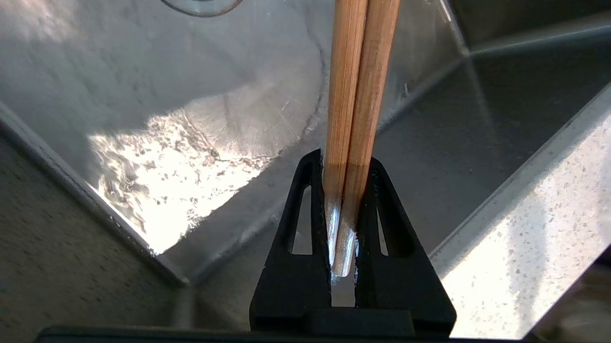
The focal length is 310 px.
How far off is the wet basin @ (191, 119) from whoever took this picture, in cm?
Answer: about 33.4 centimeters
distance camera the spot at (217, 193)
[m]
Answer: about 0.352 meters
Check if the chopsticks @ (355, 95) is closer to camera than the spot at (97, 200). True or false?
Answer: true
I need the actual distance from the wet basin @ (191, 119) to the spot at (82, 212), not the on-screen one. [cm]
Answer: about 13.7 centimeters
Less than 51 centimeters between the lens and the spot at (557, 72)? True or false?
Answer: true
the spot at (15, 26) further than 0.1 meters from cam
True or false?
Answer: true
